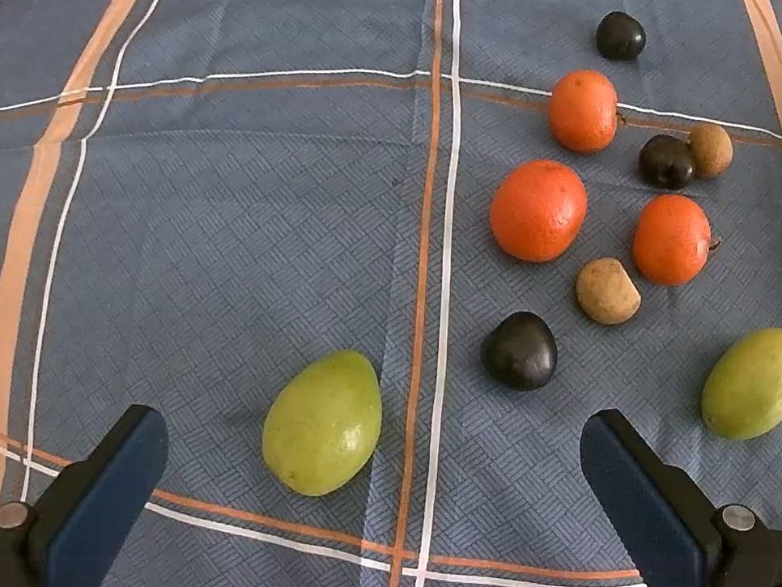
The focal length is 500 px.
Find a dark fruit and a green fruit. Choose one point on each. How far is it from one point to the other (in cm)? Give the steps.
Dark fruit: pixel (520, 352), depth ~ 16.3 cm
Green fruit: pixel (322, 422), depth ~ 15.1 cm
Offset across the image ~ 7.0 cm
Depth offset = 16.3 - 15.1 = 1.2 cm
Straight-line distance = sqrt(offset across the image**2 + depth offset**2) = sqrt(7.0**2 + 1.2**2) = 7.1 cm
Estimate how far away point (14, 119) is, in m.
0.260
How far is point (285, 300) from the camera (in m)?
0.197
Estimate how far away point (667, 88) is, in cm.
20.7
